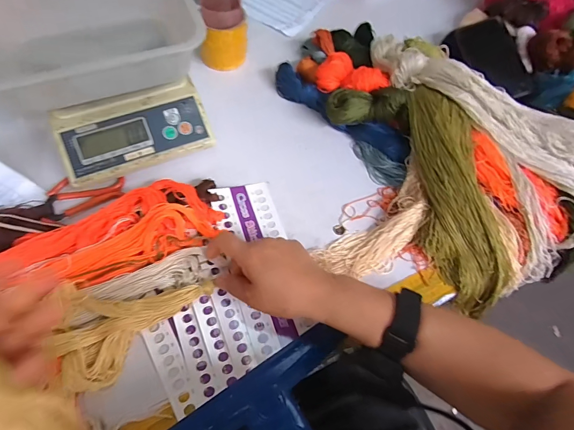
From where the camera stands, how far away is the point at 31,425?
0.18 metres

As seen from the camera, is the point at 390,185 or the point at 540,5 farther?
the point at 540,5

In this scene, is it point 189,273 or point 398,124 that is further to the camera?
point 398,124

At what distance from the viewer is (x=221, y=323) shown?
0.39 metres

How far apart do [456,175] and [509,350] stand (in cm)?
22.5

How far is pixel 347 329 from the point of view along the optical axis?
1.086ft

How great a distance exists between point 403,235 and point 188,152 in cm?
31.8

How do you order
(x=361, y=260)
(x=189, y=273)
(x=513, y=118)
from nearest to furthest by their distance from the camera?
1. (x=189, y=273)
2. (x=361, y=260)
3. (x=513, y=118)

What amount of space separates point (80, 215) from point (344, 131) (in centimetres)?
40.5

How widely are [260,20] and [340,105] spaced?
0.933ft

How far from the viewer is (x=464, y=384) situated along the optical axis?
0.32 meters

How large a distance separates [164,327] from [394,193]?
1.169ft

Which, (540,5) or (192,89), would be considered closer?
(192,89)

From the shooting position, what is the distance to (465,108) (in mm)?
487

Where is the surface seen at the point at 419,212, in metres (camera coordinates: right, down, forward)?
(0.176, -0.005, 0.469)

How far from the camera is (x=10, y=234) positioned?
1.245 ft

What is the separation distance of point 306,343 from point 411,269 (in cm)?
17.0

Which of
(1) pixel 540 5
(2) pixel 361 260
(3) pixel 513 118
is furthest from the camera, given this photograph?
(1) pixel 540 5

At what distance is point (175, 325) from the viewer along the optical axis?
1.243 feet

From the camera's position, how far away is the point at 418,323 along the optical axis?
32.4 cm

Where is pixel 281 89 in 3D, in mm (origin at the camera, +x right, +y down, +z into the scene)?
(-11, -214, 562)

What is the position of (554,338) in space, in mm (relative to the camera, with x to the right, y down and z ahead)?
(844, 392, 1161)

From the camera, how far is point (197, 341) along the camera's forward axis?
14.78 inches
